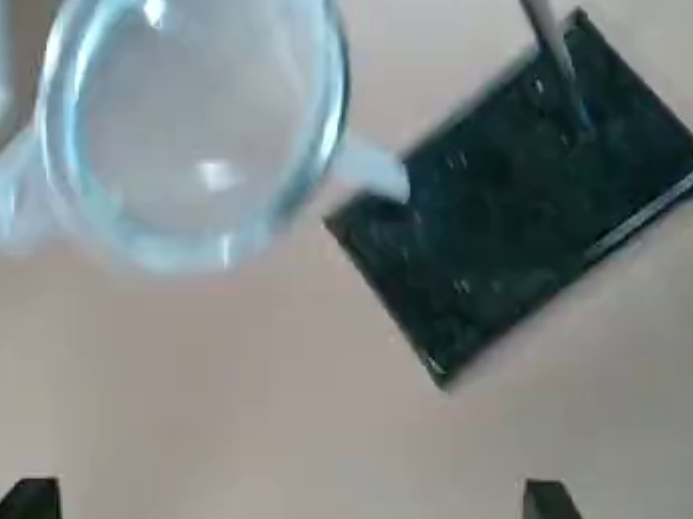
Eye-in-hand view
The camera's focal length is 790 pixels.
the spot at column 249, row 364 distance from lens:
21 in
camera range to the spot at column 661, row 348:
18 in
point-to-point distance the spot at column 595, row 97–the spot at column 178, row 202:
13 in
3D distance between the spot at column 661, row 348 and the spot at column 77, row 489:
16 in
